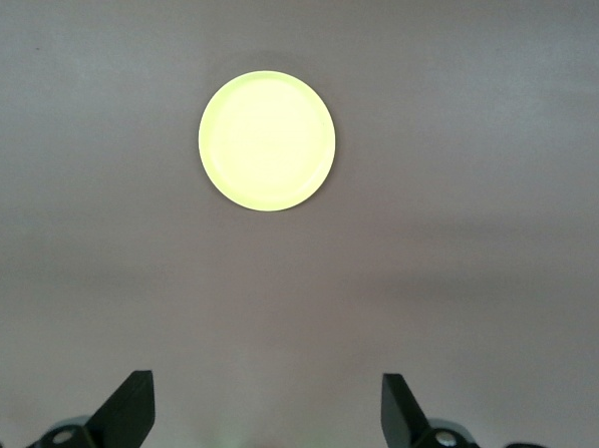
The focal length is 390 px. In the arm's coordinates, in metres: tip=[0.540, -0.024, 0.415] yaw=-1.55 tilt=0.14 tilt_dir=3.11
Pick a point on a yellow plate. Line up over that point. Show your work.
Yellow plate: pixel (266, 139)
Going straight down, the gripper lands at: (288, 211)
Offset right in the picture ≈ -0.029 m
Offset up in the picture ≈ 0.103 m
Picture right, in the arm's axes = (cos(yaw), sin(yaw)) = (cos(-1.55), sin(-1.55)) = (0.021, -1.000)
Picture up, in the arm's axes = (-sin(yaw), cos(yaw)) = (1.000, 0.021)
Move = offset right · picture right + offset up · picture up = -0.029 · (0.021, -1.000) + 0.103 · (1.000, 0.021) = (0.102, 0.031) m
New position = tip + move = (0.540, -0.024) + (0.102, 0.031) = (0.642, 0.007) m
Distance to move = √(0.102² + 0.031²) = 0.107 m
Lined up already (within 0.02 m)? 0.107 ≥ 0.02, so no
